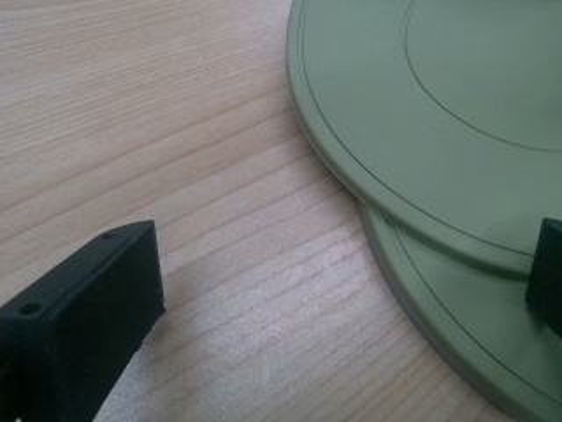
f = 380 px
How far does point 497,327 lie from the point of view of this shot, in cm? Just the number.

9.3

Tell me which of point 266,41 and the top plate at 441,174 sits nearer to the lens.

top plate at 441,174

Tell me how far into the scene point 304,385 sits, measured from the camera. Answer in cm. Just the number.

9.8

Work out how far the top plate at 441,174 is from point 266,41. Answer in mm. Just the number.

95

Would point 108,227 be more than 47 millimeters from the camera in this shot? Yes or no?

yes

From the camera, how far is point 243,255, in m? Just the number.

0.114

